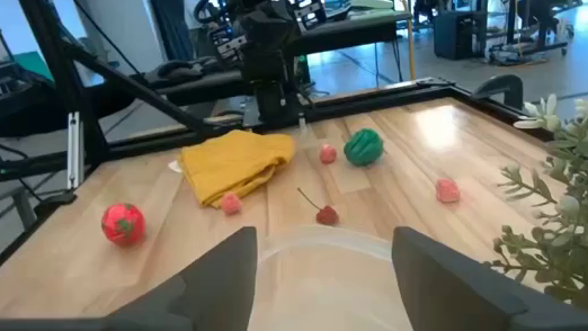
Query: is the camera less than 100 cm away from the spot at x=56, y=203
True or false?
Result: True
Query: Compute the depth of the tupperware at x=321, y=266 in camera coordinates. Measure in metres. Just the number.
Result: 0.348
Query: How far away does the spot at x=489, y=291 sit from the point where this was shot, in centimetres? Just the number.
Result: 6.7
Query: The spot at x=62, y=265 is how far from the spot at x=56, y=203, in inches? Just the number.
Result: 7.7
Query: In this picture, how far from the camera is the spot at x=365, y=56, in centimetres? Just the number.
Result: 421.5
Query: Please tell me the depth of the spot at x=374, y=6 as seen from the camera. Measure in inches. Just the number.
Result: 41.3
